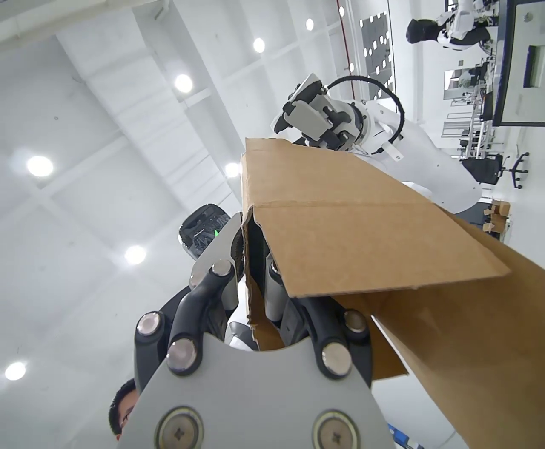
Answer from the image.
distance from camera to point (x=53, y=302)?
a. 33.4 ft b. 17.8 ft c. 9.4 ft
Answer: c
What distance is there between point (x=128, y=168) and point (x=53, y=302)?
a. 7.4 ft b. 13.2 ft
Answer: a
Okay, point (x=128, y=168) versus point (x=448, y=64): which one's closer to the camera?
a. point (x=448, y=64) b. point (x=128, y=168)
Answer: b
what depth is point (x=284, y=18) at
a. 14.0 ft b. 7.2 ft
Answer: a
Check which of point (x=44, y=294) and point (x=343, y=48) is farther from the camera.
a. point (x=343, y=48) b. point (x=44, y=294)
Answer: a
